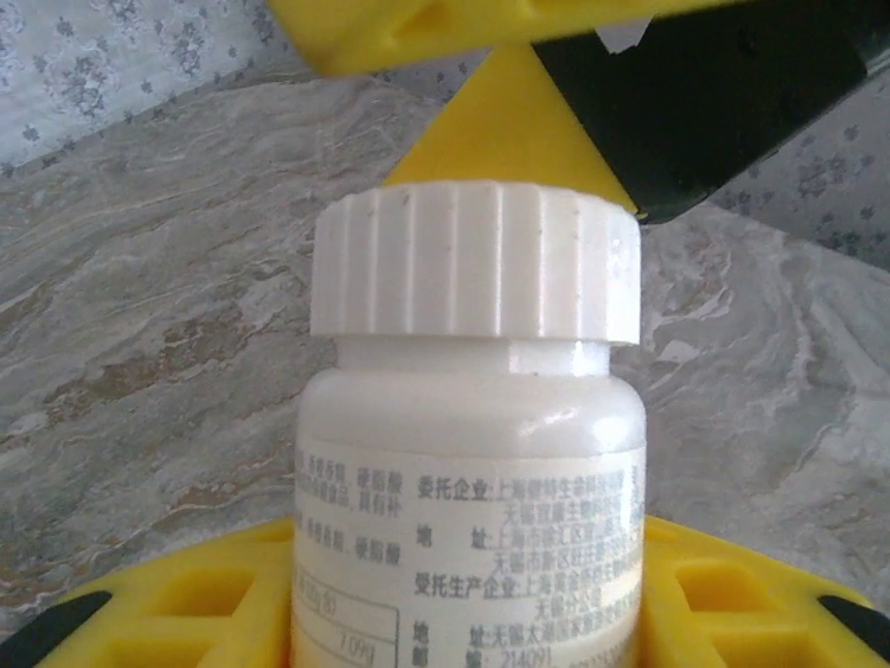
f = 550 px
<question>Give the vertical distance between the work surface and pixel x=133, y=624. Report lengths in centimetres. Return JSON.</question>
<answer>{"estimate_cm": 20.6}</answer>
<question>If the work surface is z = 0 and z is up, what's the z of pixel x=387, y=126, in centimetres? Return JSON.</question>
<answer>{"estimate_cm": 0.0}</answer>
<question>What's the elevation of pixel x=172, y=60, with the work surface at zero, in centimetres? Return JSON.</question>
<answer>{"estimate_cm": 2.9}</answer>
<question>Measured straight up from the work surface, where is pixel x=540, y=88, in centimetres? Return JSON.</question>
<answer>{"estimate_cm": 21.7}</answer>
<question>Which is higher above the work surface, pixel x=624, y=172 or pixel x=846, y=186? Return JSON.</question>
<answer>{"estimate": "pixel x=624, y=172"}</answer>
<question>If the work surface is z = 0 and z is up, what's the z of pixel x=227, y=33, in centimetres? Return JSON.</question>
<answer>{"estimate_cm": 3.5}</answer>
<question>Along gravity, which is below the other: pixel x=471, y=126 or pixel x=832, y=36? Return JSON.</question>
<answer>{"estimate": "pixel x=471, y=126"}</answer>
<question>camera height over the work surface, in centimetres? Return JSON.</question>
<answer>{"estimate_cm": 27.3}</answer>
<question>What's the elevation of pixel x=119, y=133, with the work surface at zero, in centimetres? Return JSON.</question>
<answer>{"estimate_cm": 0.0}</answer>
